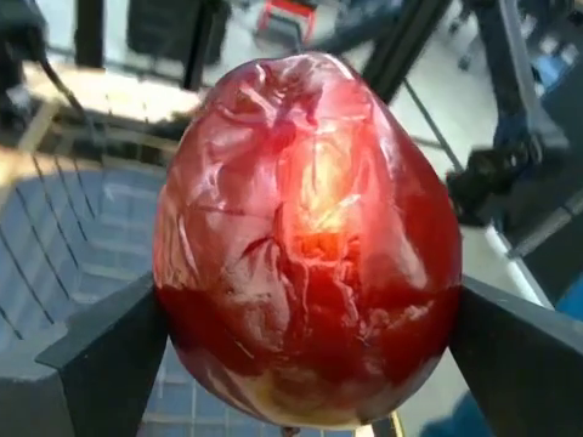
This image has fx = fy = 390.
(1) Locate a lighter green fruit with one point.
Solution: I can't tell, because I don't see any lighter green fruit.
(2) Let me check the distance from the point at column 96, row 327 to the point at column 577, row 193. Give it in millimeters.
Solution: 2196 millimetres.
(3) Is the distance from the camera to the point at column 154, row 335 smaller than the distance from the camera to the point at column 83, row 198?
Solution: Yes.
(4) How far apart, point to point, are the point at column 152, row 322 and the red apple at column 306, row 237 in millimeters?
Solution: 43 millimetres.
